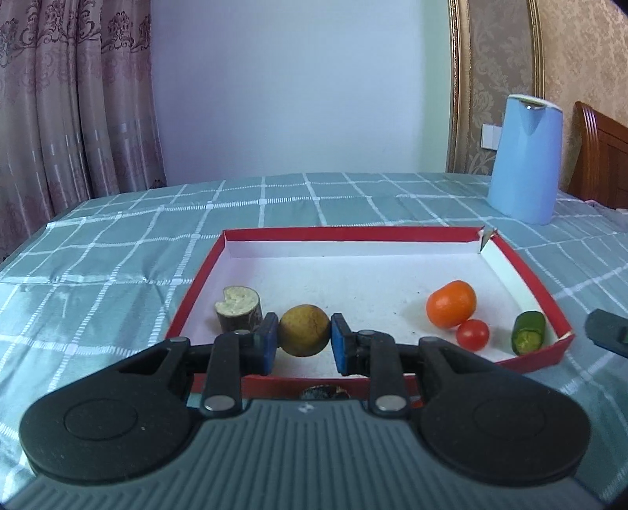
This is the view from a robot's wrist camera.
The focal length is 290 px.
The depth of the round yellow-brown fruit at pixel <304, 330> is 13cm.
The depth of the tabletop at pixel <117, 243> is 37cm.
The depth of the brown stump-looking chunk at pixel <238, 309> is 20cm.
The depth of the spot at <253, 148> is 112cm.
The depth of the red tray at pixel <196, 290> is 23cm.
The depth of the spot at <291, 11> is 83cm.
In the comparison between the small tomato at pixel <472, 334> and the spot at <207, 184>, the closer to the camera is the small tomato at pixel <472, 334>.
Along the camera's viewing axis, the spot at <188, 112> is 107cm out.
